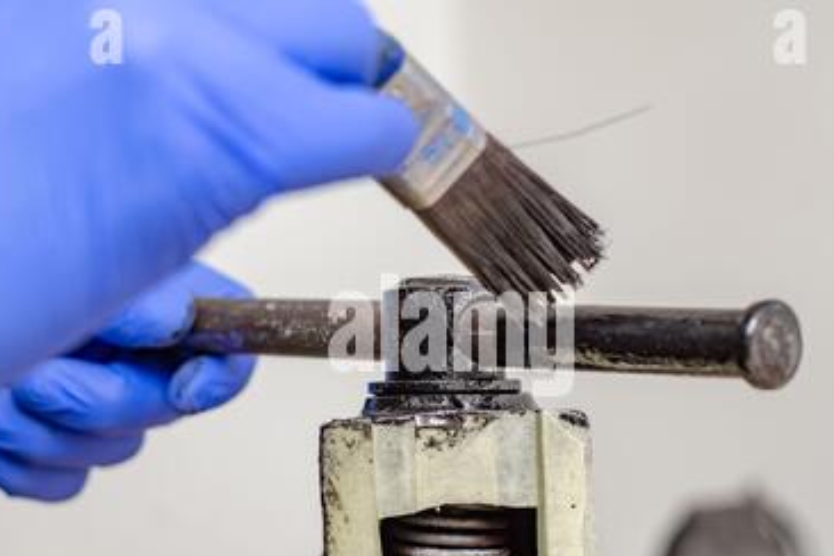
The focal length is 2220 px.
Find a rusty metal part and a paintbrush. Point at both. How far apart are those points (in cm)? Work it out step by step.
Rusty metal part: at (593, 345), depth ≈ 68.2 cm
Paintbrush: at (484, 192), depth ≈ 69.1 cm
Gap across the image ≈ 5.8 cm
Depth gap = 69.1 − 68.2 = 0.9 cm
Straight-line distance = √(gap across the image² + depth gap²) = √(5.8² + 0.9²) = 5.9 cm
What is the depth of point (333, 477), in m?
0.686
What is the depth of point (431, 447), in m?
0.675
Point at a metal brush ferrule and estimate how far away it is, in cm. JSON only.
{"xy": [434, 142], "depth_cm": 67.5}
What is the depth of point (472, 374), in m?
0.695
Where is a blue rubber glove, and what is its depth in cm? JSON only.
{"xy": [105, 395], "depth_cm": 88.4}
